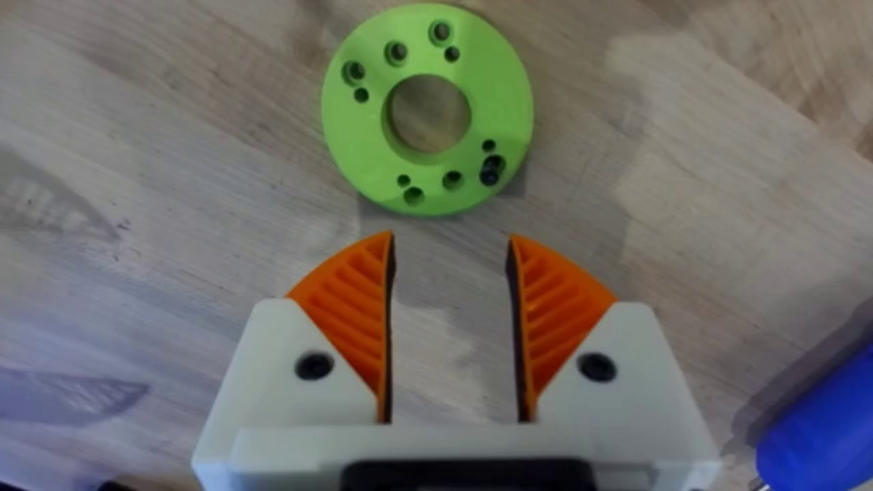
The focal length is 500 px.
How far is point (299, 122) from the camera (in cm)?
23.4
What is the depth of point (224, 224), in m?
0.258
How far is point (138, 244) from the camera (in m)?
0.263
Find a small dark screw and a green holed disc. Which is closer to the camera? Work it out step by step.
Small dark screw: pixel (314, 368), depth ≈ 14.2 cm
Green holed disc: pixel (426, 38), depth ≈ 19.9 cm
Comparison: 14.2 < 19.9
Answer: small dark screw
